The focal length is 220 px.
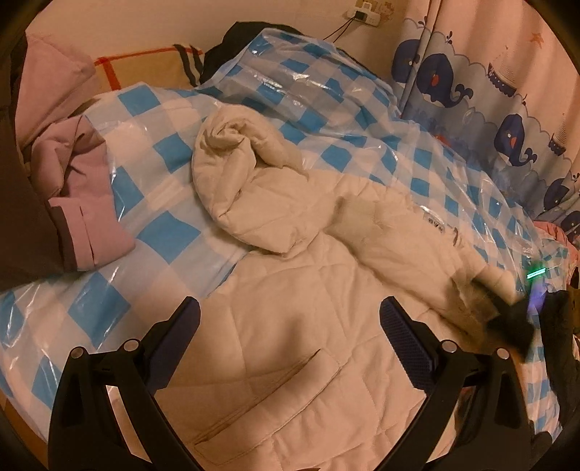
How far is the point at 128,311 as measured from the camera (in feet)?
0.521

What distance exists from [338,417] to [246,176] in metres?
0.268

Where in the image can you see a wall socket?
(364, 14)

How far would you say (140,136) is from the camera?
240mm

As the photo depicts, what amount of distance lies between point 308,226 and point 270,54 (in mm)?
427

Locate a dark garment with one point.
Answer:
[246,33]

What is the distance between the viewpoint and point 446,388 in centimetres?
4.3

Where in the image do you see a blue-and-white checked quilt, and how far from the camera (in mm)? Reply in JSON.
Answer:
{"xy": [170, 235], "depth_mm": 222}

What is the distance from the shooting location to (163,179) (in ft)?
0.893

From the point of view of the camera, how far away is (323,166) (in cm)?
40.9

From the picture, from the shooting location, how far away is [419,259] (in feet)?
0.864

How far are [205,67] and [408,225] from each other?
608mm

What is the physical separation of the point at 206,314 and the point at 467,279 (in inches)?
13.07

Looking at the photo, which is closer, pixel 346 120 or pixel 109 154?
pixel 109 154

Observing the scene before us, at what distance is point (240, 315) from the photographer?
0.193 metres

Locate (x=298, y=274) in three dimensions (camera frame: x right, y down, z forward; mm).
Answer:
(11, 40, 235)

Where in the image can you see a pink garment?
[87,203]

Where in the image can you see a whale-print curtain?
[489,90]

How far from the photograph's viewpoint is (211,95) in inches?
14.72

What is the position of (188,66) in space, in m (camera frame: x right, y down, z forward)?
(-0.249, -0.425, 0.394)

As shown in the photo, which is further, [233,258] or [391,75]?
[391,75]

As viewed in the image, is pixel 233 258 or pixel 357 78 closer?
pixel 233 258

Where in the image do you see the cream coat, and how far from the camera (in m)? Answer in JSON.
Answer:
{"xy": [290, 344], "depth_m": 0.181}
